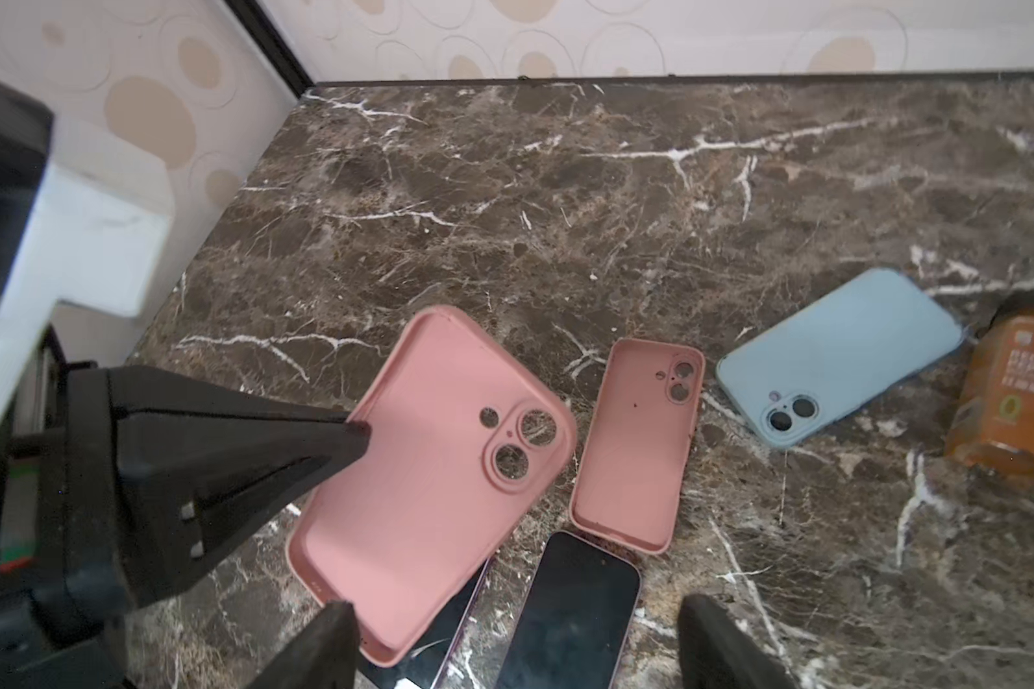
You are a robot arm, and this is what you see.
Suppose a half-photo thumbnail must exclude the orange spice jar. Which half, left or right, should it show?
left
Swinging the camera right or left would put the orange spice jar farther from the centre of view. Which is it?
left
